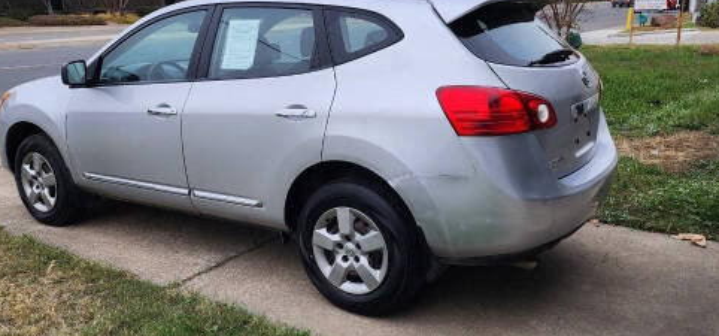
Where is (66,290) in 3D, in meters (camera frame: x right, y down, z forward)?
(-1.58, 0.66, 3.76)

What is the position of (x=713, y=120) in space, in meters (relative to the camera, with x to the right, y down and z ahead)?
(3.71, -0.50, 7.69)

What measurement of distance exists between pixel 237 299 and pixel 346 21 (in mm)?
1558

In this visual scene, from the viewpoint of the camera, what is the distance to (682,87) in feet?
33.9

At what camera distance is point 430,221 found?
322cm

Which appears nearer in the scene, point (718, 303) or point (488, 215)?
point (488, 215)

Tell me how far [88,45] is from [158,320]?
2117 centimetres

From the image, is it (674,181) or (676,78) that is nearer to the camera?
(674,181)

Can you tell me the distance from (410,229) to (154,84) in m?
1.88

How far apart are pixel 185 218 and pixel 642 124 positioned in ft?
16.7

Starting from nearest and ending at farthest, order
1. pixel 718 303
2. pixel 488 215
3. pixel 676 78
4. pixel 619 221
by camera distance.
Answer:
pixel 488 215
pixel 718 303
pixel 619 221
pixel 676 78

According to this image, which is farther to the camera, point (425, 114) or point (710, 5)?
point (710, 5)

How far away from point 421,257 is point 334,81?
3.10 feet

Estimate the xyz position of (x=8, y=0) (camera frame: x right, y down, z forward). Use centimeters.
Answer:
(-2151, -1023, 4234)

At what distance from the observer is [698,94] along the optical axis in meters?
9.52

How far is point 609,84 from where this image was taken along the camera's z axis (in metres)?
10.7

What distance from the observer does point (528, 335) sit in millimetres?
3412

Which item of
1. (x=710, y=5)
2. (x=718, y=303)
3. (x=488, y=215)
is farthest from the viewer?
(x=710, y=5)

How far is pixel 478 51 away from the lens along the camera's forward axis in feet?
11.0

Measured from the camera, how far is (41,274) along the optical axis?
399cm

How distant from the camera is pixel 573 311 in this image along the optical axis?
3670 mm

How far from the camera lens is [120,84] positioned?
4386 mm

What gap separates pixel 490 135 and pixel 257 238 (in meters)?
2.09
